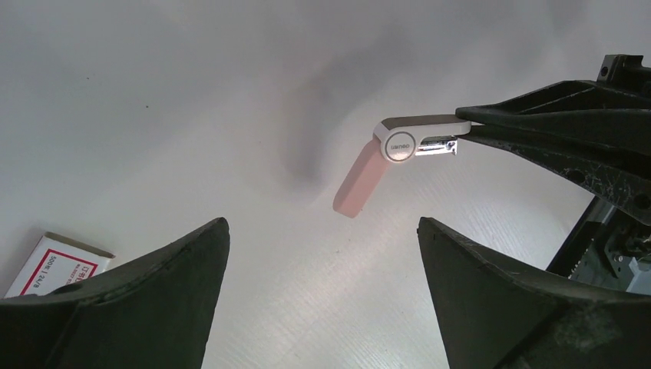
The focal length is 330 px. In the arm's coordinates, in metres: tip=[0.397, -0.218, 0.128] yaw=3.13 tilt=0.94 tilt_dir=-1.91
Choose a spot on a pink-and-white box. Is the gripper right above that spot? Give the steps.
Pink-and-white box: pixel (64, 261)
Where the gripper would land: (264, 207)
Error right in the image ≈ -0.123 m
Error up in the image ≈ -0.026 m
Image right, in the arm's axes = (cos(yaw), sin(yaw)) = (cos(3.13), sin(3.13)) = (-1.000, 0.012)
Image up, in the arm's axes = (-sin(yaw), cos(yaw)) = (-0.012, -1.000)
Move = error right × image right + error up × image up = -0.123 × (-1.000, 0.012) + (-0.026) × (-0.012, -1.000) = (0.123, 0.025) m
Target = tip + move = (0.397, -0.218) + (0.123, 0.025) = (0.520, -0.193) m
Length of the move = √(0.123² + 0.025²) = 0.126 m
Lined up (within 0.02 m)? 0.126 ≥ 0.02, so no
